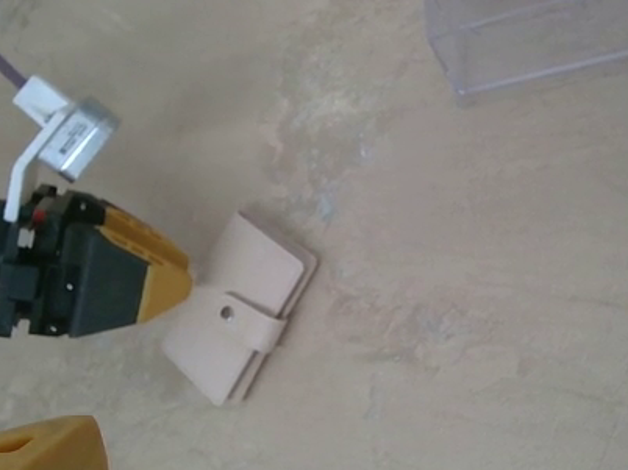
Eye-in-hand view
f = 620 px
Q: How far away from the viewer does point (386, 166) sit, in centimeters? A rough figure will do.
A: I'd say 38 centimeters.
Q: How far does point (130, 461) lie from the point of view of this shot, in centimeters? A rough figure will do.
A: 44 centimeters or so.
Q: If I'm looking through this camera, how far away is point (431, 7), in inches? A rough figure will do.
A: Estimated at 15 inches.
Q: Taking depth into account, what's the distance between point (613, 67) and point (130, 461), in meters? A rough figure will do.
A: approx 0.39 meters
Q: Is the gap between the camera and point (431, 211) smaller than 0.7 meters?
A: yes
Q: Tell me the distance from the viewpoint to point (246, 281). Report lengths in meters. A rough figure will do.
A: Maybe 0.40 meters.
